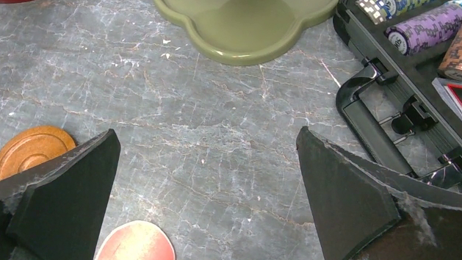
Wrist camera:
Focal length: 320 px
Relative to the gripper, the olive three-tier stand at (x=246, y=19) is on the right.
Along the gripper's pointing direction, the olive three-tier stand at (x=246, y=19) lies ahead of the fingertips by 28.4 cm.
